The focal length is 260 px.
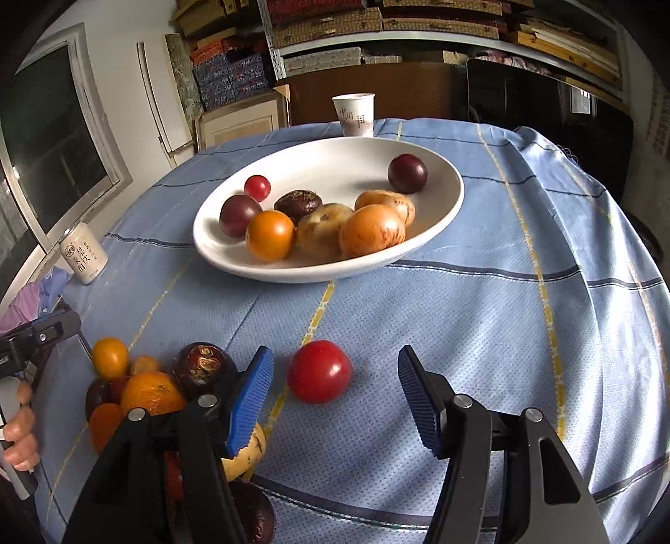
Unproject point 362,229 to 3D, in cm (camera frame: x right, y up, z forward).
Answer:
(1.5, 3.2, 14.6)

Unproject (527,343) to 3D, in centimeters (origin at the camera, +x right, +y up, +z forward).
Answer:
(11.7, -3.6, 12.4)

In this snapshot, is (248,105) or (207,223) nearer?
(207,223)

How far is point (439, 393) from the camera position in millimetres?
83

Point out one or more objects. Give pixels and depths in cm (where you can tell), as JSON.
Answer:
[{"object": "pale drink can", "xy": [84, 253]}, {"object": "white oval plate", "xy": [335, 167], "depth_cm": 30.2}, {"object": "red tomato", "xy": [320, 370], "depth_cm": 11.5}, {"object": "paper cup", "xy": [354, 112], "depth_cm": 35.3}]

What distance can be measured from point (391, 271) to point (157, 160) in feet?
5.135

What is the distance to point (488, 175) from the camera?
0.264 meters

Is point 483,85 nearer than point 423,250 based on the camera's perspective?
No

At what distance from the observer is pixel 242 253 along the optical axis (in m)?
0.202

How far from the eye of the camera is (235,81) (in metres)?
1.070

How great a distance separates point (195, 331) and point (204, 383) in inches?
2.79

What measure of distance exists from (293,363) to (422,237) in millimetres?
101

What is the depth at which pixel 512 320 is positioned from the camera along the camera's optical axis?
0.450ft

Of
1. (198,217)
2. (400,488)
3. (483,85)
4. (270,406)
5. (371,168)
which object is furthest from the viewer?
(483,85)

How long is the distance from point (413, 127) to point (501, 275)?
0.383 metres

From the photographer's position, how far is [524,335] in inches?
5.04

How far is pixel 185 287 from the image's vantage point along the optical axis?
208mm

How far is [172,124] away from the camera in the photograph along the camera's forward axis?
1.080 m
